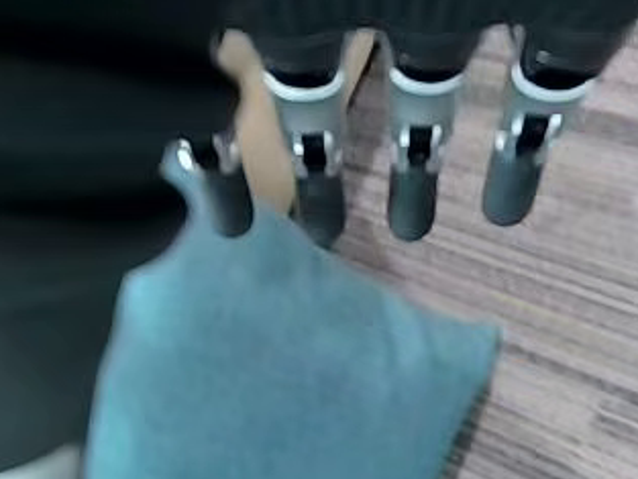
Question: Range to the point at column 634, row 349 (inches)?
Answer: Depth: 20.9 in.

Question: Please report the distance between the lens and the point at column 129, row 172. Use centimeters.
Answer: 6.7 cm.

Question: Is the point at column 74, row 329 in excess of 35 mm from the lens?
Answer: yes

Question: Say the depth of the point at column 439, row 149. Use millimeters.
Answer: About 164 mm from the camera.

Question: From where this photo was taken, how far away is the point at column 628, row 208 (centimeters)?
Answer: About 58.8 cm.

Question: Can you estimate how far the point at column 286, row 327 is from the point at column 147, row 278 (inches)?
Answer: Roughly 3.5 in.

